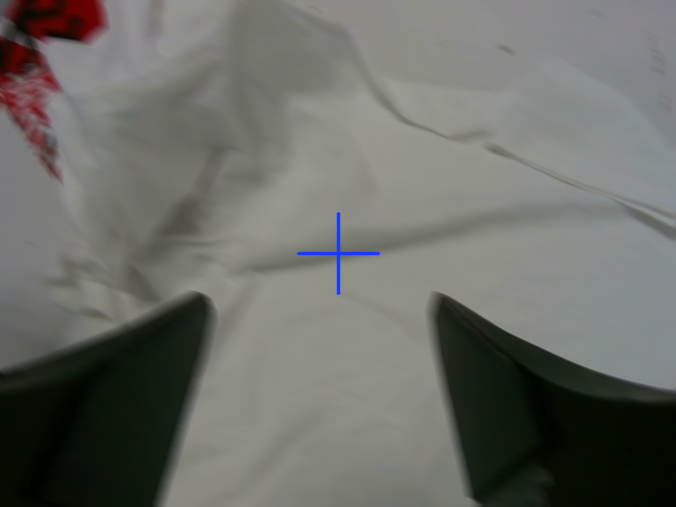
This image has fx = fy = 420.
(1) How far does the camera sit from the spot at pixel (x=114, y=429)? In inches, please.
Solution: 3.4 in
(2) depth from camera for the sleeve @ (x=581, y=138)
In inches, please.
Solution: 12.0 in
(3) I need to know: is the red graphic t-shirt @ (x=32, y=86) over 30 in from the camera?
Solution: no
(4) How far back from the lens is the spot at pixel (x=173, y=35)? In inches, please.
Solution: 11.4 in
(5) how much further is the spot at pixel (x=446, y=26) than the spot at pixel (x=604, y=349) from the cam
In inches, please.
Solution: 4.5 in
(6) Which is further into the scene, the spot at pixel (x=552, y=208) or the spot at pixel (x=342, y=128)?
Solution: the spot at pixel (x=342, y=128)
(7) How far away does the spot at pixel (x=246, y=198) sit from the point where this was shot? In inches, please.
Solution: 15.0 in
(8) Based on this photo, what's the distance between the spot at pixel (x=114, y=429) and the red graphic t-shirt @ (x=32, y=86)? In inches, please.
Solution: 16.4 in
